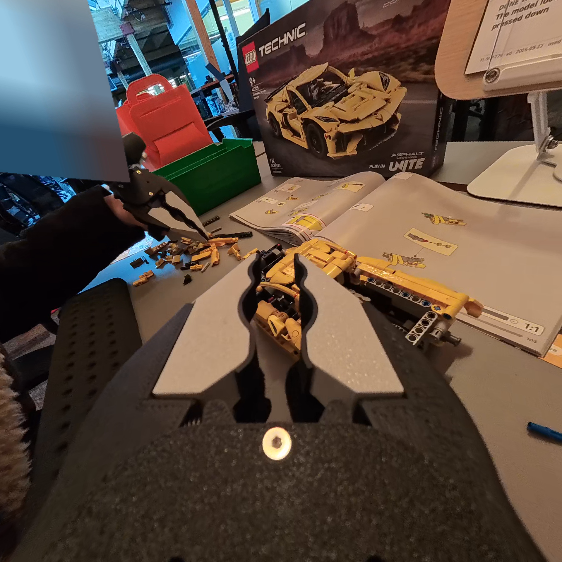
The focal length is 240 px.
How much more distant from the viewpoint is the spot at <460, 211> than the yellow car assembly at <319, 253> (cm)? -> 7.7 cm
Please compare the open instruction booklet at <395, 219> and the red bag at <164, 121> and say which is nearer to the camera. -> The open instruction booklet
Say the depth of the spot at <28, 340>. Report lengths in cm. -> 173.3 cm
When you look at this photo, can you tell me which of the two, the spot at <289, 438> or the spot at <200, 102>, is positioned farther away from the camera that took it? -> The spot at <200, 102>
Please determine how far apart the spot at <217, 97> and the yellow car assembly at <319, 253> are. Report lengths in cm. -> 471.9 cm
